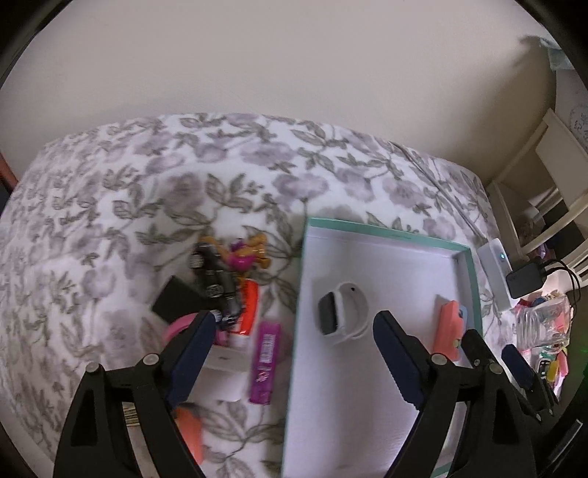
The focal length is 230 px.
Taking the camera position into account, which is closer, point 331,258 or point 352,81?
point 331,258

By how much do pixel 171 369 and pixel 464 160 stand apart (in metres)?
0.590

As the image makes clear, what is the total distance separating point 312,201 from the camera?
277 millimetres

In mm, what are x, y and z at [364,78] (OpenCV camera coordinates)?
(121, -297, 285)

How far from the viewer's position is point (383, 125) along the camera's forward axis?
352mm

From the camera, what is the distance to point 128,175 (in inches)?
10.71

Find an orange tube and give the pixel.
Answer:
(250, 307)

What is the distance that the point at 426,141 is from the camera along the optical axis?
1.185ft

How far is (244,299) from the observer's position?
0.199 m

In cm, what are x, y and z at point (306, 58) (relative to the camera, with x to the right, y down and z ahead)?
(2.2, -31.9, 27.0)

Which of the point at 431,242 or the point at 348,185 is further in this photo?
the point at 348,185

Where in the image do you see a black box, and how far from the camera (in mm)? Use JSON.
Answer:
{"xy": [176, 300], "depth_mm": 183}

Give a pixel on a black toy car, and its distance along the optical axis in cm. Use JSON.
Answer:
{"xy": [213, 279], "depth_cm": 16.5}

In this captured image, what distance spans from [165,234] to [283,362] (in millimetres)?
195

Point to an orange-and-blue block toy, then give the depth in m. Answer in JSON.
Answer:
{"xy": [448, 329], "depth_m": 0.199}

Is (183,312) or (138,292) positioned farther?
(138,292)

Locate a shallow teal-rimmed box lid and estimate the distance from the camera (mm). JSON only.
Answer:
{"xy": [390, 232], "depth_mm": 240}

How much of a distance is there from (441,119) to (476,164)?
6.36 inches

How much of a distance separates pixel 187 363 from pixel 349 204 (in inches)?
10.18

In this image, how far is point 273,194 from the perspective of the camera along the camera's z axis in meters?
0.275

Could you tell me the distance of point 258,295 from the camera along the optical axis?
210mm

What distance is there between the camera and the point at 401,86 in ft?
0.925

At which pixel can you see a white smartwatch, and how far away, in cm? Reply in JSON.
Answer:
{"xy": [342, 313], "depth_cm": 18.7}
